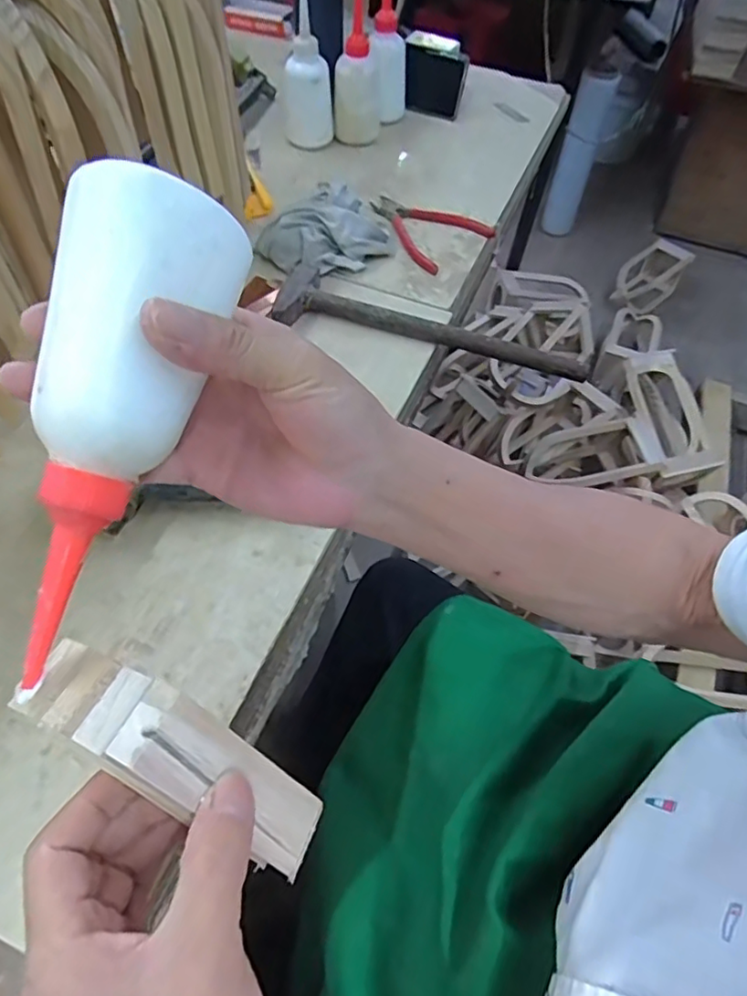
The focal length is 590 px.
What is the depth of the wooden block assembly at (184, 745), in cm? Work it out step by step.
Edge pixels: (46, 666), (311, 841)
Actual span across the line of sight ~ 12.0 cm
Apparent span = sqrt((311 - 46)**2 + (841 - 666)**2) = 318 px
Depth = focal length * actual span / apparent span = 590 * 12.0 / 318 = 22.3 cm
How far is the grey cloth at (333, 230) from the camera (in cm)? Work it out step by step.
Edge pixels: (254, 243), (395, 243)
Actual span across the line of sight ~ 15.6 cm
Apparent span = 395 - 254 = 141 px
Depth = focal length * actual span / apparent span = 590 * 15.6 / 141 = 65.3 cm
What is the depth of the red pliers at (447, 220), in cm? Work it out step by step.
Edge pixels: (370, 204), (496, 235)
Actual span across the line of sight ~ 15.3 cm
Apparent span = sqrt((496 - 370)**2 + (235 - 204)**2) = 130 px
Depth = focal length * actual span / apparent span = 590 * 15.3 / 130 = 69.4 cm
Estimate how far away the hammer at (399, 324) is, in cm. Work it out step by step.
Edge pixels: (272, 306), (587, 368)
Actual span across the line of sight ~ 32.1 cm
Apparent span = sqrt((587 - 272)**2 + (368 - 306)**2) = 321 px
Depth = focal length * actual span / apparent span = 590 * 32.1 / 321 = 59.0 cm
